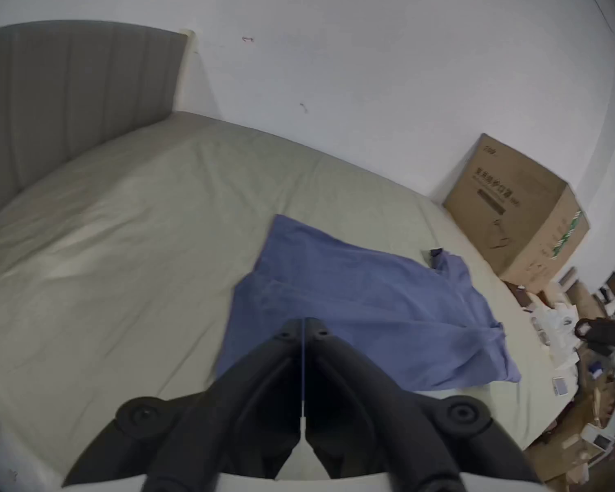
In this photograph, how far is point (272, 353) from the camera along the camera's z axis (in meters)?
0.078

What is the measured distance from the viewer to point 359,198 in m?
0.743

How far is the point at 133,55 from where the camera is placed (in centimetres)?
38.8

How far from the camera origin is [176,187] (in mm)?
438

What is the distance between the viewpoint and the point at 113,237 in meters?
0.287

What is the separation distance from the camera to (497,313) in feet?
1.771

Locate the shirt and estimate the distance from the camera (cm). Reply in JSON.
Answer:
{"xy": [353, 291], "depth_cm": 40.5}

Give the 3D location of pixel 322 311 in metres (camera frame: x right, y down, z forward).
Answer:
(0.024, 0.101, 0.347)

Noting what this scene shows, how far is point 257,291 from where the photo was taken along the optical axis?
1.089ft

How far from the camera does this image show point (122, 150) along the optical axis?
0.462 meters

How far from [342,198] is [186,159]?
0.466 metres

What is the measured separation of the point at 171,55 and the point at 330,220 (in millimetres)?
865

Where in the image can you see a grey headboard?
(36, 124)

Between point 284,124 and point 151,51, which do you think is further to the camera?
point 284,124

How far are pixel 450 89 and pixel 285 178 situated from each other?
937mm

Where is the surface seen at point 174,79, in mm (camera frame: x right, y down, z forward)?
(-545, -669, 674)

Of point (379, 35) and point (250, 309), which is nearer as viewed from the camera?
point (250, 309)

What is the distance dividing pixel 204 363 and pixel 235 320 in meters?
0.072

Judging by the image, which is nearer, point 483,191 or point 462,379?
point 462,379
